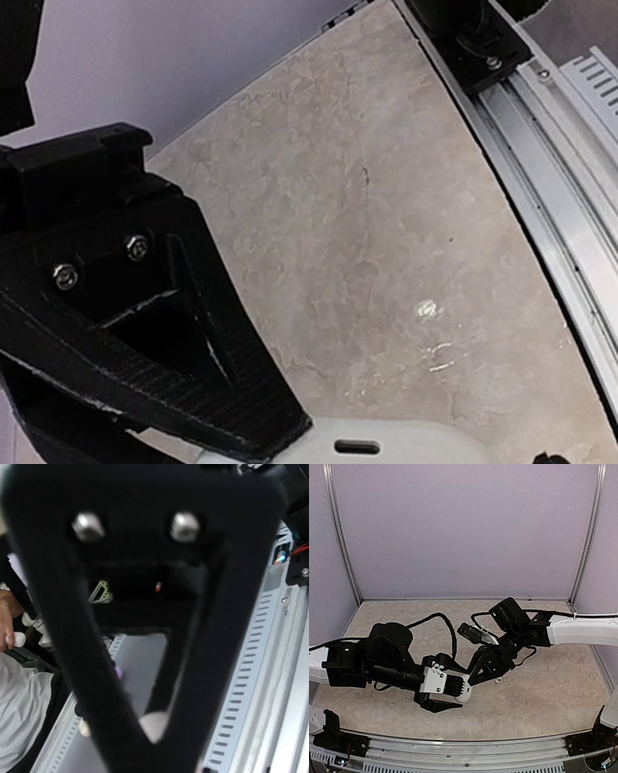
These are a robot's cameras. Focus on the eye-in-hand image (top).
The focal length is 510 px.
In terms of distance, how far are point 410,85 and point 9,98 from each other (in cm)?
37.1

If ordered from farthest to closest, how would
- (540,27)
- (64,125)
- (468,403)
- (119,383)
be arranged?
(64,125) > (540,27) > (468,403) > (119,383)

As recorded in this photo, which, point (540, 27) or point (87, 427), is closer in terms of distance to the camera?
point (87, 427)

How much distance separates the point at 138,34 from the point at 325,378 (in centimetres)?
51.7

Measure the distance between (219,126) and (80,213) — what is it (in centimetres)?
51.5

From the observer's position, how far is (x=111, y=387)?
9.5cm

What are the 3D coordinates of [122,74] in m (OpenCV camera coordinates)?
(-0.268, -0.222, 0.676)

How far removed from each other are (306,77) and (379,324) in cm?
31.9

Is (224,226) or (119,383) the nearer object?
(119,383)

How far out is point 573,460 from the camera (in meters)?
0.245

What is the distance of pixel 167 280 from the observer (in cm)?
13.4

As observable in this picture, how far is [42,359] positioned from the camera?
0.100m

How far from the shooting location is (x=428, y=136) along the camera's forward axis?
0.420 meters

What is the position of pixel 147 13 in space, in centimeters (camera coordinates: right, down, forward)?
(-21.6, -28.5, 61.2)

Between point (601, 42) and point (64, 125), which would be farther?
point (64, 125)

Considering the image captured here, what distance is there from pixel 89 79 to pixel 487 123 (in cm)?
55.3

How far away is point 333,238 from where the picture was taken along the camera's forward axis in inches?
16.94

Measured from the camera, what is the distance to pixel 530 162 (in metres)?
0.350

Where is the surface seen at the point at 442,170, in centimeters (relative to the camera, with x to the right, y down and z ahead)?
(10.5, -4.9, 39.7)

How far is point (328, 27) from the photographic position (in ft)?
2.069

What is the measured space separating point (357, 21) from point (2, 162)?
522mm

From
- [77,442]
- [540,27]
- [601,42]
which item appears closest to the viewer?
[77,442]

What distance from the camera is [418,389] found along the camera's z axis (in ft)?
1.064
